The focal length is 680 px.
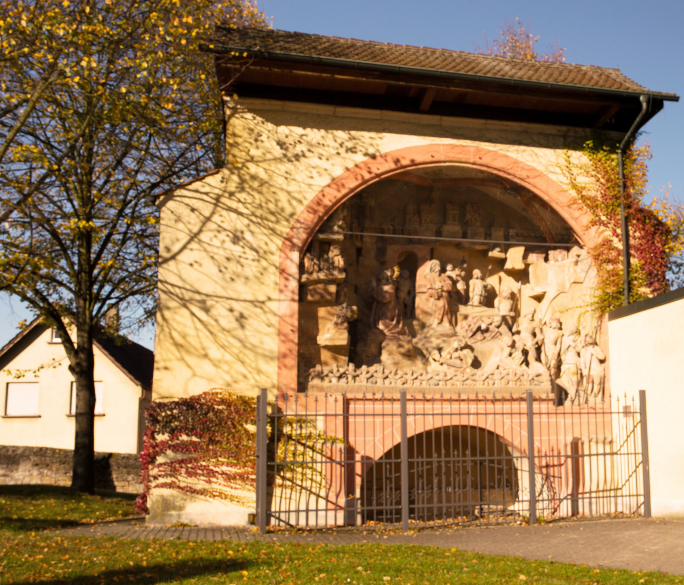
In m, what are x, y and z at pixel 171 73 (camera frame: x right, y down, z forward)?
(-2.84, -3.64, 11.30)

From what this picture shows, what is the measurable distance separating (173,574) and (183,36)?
328 inches

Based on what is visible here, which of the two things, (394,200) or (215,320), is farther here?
(394,200)

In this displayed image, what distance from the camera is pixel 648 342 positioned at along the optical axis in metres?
9.56

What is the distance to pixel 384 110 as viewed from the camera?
34.7 feet

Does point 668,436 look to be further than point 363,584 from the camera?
Yes

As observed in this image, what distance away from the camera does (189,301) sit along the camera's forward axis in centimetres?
946

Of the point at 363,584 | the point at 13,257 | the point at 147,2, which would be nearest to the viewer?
the point at 363,584

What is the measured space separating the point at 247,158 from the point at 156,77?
195 cm

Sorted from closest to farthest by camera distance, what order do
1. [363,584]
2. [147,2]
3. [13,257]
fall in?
[363,584], [13,257], [147,2]

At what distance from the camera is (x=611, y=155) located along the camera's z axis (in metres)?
11.2

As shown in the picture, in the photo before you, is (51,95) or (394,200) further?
(394,200)

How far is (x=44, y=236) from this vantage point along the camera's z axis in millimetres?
10859

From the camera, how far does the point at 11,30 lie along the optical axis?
27.9 ft

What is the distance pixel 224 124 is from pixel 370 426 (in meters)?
5.57

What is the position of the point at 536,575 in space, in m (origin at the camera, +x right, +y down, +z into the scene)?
(1.65, 2.40, 5.76)

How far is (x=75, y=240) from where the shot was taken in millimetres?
11102

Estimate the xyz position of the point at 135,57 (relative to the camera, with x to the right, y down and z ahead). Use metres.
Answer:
(-3.14, -3.58, 10.33)

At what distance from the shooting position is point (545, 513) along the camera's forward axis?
988cm

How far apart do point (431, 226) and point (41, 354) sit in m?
16.0

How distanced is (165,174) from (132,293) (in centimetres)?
227

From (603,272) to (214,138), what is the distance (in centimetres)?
743

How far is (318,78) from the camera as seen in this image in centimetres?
1009
